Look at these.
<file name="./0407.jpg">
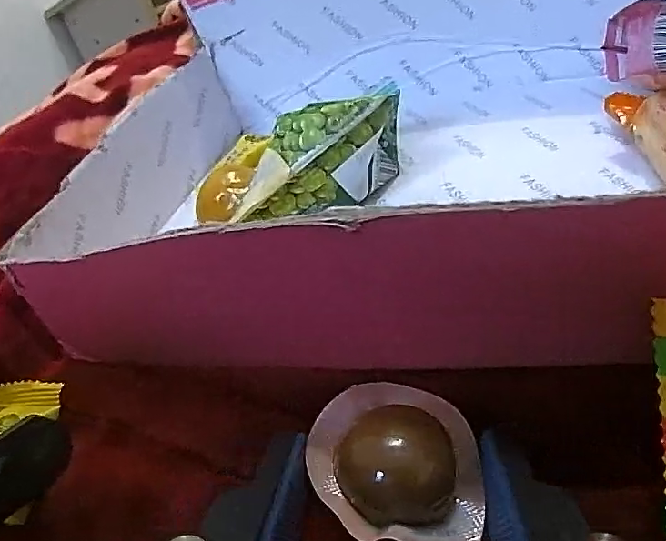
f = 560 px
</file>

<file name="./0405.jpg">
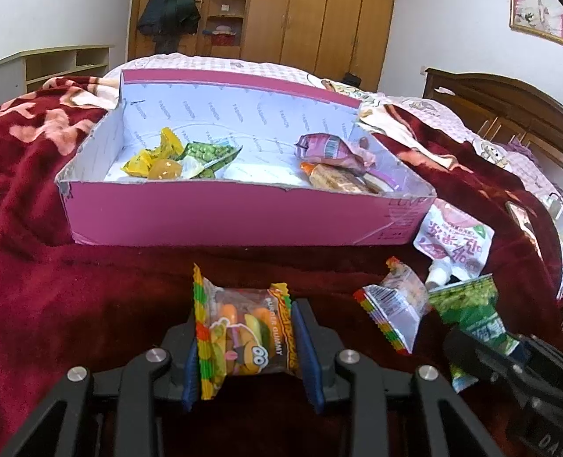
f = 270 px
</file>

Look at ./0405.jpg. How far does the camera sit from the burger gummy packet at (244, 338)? Seen from the camera, the burger gummy packet at (244, 338) lies at a depth of 100 mm.
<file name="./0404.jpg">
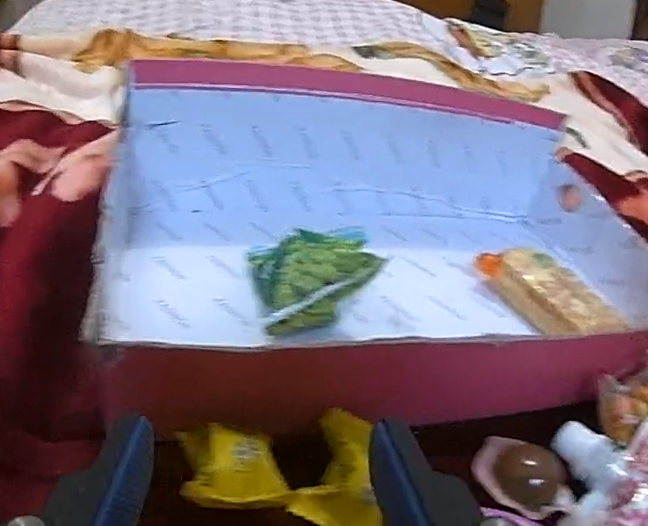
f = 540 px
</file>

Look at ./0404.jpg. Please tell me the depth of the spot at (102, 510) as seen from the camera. The spot at (102, 510) has a depth from the camera of 76 mm.
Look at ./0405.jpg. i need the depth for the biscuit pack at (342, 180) The biscuit pack at (342, 180) lies at roughly 236 mm from the camera.
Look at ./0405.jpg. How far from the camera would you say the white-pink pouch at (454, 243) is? Measured from the camera, the white-pink pouch at (454, 243) is 186 mm away.
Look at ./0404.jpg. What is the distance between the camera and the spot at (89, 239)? The range from the camera to the spot at (89, 239) is 253 mm.
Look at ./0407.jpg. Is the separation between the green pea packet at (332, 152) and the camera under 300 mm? yes
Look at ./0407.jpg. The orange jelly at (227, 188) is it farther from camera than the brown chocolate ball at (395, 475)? yes
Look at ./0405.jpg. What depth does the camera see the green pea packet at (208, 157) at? In camera coordinates, the green pea packet at (208, 157) has a depth of 191 mm.
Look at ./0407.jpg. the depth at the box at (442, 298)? Seen from the camera, the box at (442, 298) lies at a depth of 108 mm.
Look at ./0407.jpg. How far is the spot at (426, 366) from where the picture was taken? Seen from the camera, the spot at (426, 366) lies at a depth of 126 mm.
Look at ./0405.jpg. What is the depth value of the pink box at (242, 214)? The pink box at (242, 214) is at a depth of 153 mm.
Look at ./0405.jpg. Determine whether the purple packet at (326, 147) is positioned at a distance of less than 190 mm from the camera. no
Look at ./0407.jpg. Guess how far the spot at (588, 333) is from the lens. Measured from the camera, the spot at (588, 333) is 104 mm away.
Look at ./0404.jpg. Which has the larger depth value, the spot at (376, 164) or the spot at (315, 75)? Out of the spot at (376, 164) and the spot at (315, 75), the one further from the camera is the spot at (376, 164).
